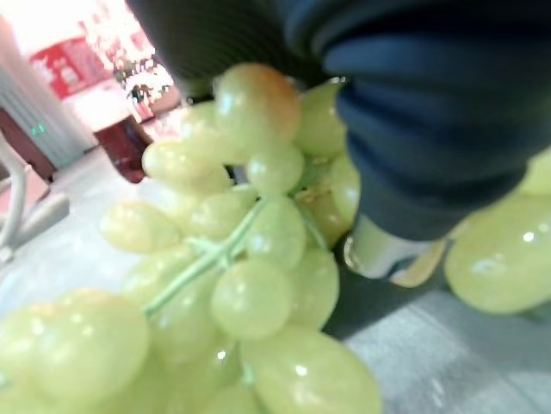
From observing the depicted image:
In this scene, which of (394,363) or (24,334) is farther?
(394,363)

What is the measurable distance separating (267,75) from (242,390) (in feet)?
0.25

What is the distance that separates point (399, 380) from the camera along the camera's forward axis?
10.2 centimetres

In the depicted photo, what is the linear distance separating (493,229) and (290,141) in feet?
0.20

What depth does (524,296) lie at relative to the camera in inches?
2.74

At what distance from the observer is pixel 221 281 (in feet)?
0.23

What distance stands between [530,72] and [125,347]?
0.289 feet

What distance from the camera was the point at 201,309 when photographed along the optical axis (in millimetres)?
72

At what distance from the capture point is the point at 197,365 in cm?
7.1

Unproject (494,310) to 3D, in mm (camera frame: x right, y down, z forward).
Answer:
(62, 26, 79)

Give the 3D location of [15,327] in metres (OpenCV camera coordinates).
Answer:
(-0.059, 0.023, 0.058)

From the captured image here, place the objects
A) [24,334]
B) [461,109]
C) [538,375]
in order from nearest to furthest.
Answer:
[461,109]
[24,334]
[538,375]

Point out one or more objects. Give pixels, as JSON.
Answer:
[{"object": "grapes", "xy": [250, 268]}]

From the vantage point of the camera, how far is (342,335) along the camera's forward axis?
8.9 cm

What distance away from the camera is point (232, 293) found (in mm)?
66

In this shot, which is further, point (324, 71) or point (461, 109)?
point (324, 71)

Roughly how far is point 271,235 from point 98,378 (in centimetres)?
5.0

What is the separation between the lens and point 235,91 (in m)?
0.06
